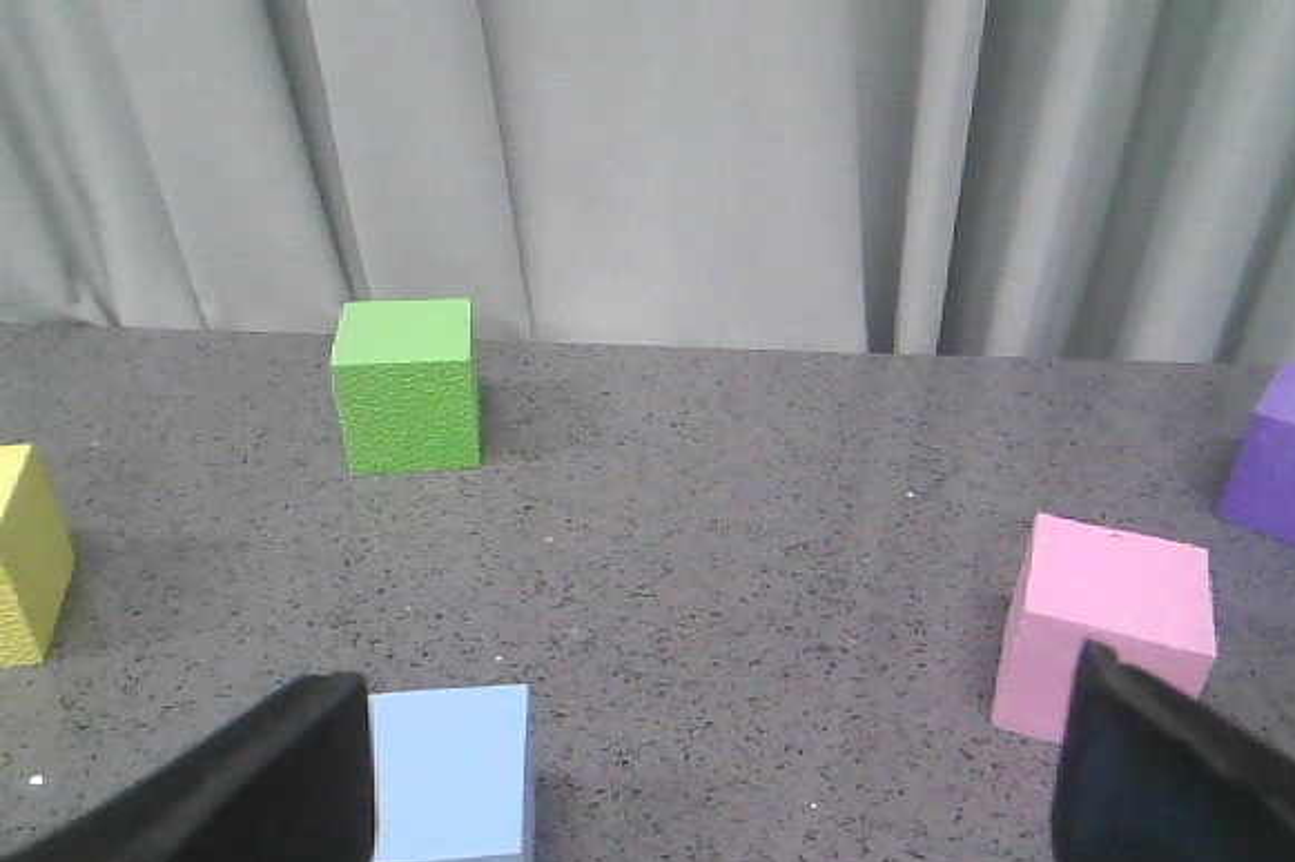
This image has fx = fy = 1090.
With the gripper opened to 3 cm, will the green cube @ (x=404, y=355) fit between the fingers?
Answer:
no
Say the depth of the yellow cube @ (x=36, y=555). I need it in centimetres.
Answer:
42.1 cm
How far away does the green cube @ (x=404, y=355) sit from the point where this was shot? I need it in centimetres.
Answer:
49.5 cm
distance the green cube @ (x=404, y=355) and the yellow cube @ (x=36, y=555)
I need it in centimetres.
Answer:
16.4 cm
